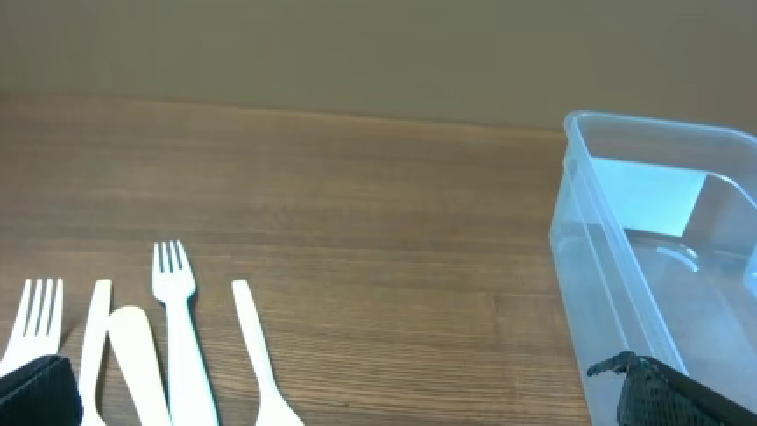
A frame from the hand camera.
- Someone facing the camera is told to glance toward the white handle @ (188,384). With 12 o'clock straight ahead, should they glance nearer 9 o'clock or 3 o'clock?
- 3 o'clock
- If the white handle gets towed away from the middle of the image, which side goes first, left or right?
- left
